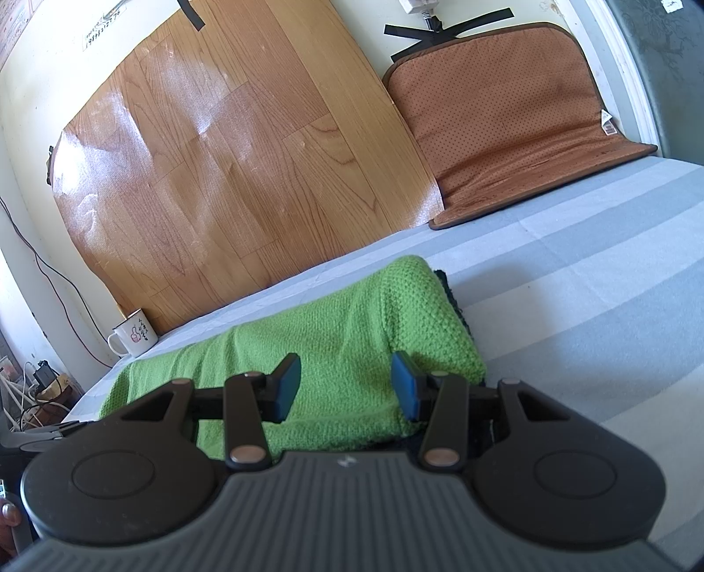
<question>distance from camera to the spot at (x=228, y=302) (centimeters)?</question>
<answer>around 61cm</answer>
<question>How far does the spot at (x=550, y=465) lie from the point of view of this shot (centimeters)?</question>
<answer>around 5cm</answer>
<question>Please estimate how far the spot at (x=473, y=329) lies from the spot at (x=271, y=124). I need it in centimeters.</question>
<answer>around 43cm</answer>
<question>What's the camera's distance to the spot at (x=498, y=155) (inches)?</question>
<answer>around 17in</answer>
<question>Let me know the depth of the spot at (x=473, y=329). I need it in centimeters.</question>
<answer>around 19cm</answer>
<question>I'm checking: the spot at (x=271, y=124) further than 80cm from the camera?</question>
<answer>no</answer>
